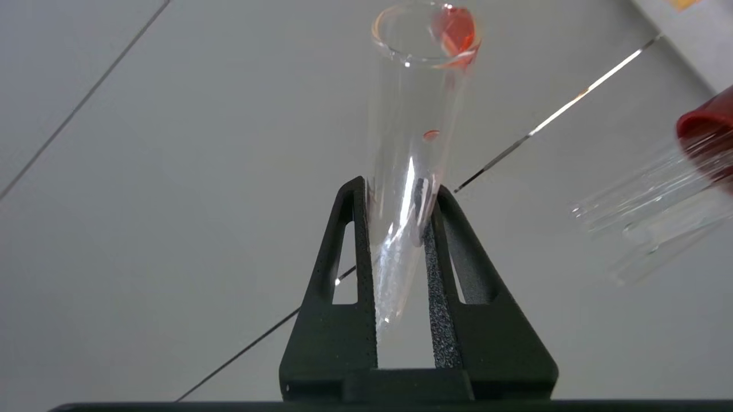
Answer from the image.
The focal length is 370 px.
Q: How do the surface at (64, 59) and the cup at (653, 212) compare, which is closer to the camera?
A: The cup at (653, 212).
